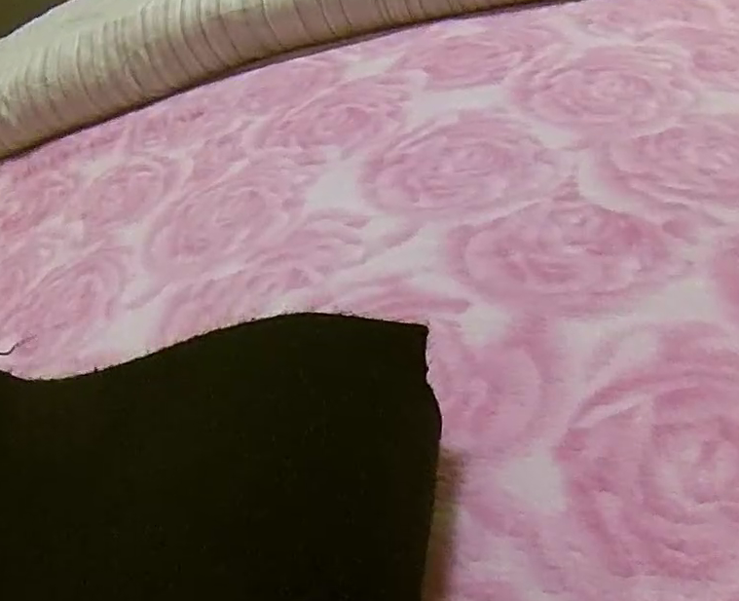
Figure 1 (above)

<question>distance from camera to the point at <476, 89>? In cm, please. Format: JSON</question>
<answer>{"result_cm": 50.0}</answer>
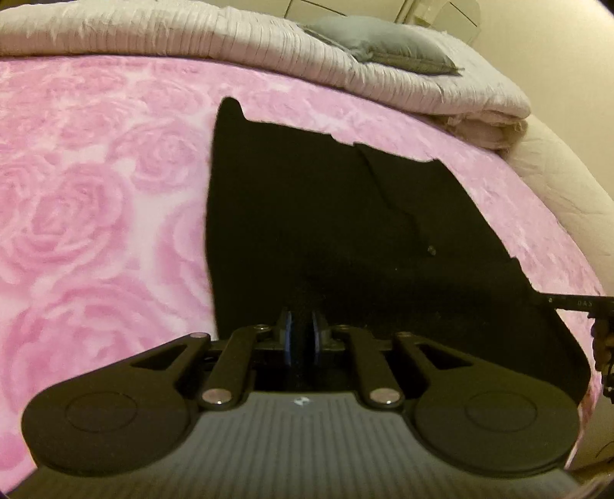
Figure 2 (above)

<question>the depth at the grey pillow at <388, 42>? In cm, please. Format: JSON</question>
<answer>{"result_cm": 58.3}</answer>
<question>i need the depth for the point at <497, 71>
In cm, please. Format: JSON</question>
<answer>{"result_cm": 75.1}</answer>
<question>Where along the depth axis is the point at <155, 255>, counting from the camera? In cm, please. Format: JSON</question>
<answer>{"result_cm": 17.0}</answer>
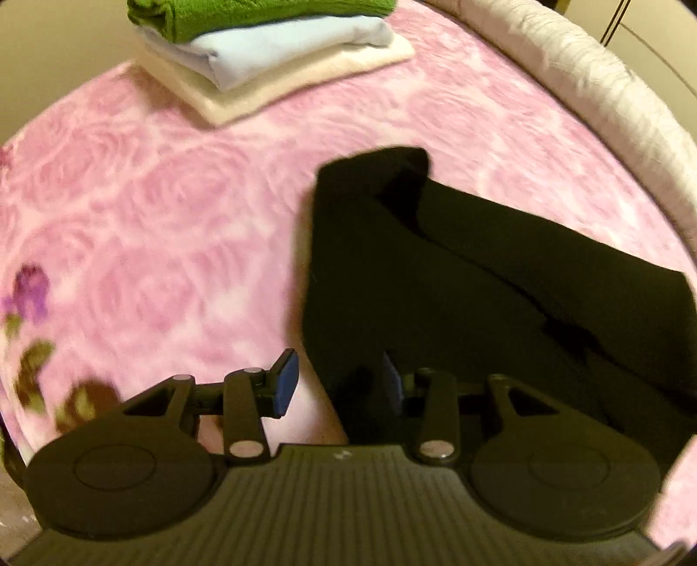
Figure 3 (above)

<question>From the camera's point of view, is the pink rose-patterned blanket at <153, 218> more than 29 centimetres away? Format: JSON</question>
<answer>{"result": false}</answer>
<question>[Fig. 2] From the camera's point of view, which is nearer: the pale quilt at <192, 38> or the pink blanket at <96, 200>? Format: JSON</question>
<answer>{"result": "pink blanket"}</answer>
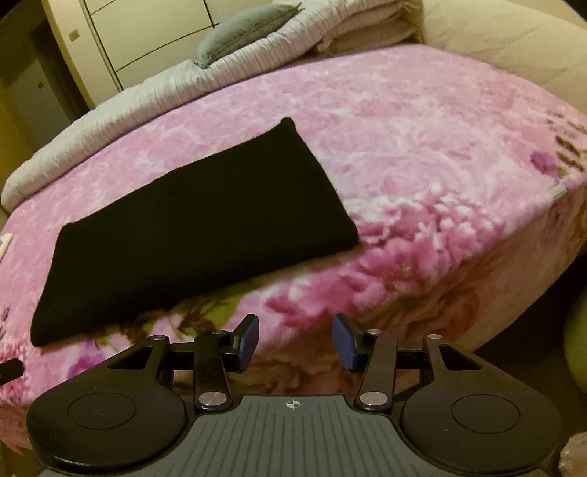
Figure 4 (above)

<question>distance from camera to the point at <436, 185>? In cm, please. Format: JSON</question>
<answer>{"result_cm": 25.2}</answer>
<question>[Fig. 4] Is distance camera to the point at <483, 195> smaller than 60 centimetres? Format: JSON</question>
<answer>{"result": true}</answer>
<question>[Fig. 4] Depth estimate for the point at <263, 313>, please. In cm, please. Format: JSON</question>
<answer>{"result_cm": 21.2}</answer>
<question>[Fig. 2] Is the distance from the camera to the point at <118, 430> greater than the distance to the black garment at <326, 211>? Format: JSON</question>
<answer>{"result": false}</answer>
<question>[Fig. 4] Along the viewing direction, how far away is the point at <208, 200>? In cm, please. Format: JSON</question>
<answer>{"result_cm": 29.7}</answer>
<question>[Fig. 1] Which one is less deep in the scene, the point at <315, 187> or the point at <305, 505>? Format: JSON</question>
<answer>{"result": "point at <305, 505>"}</answer>
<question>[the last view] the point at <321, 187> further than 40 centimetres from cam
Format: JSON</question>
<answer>{"result": false}</answer>
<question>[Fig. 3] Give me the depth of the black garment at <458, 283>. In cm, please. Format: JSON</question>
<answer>{"result_cm": 20.3}</answer>
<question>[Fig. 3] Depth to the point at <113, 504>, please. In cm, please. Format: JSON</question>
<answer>{"result_cm": 3.7}</answer>
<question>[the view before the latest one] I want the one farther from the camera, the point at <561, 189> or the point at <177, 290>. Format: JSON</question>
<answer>{"result": "point at <561, 189>"}</answer>
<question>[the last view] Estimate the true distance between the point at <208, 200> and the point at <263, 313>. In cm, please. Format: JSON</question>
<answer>{"result_cm": 15.5}</answer>
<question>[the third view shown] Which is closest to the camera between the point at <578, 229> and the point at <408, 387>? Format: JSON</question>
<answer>{"result": "point at <408, 387>"}</answer>
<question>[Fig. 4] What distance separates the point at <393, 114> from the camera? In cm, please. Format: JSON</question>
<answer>{"result_cm": 38.3}</answer>
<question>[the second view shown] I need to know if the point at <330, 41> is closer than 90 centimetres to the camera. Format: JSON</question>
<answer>{"result": true}</answer>
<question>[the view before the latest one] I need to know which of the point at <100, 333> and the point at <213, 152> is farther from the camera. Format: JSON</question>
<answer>{"result": "point at <213, 152>"}</answer>
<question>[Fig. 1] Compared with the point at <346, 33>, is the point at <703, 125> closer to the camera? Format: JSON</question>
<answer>{"result": true}</answer>
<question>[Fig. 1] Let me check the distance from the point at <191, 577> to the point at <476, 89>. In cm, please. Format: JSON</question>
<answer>{"result_cm": 41.3}</answer>
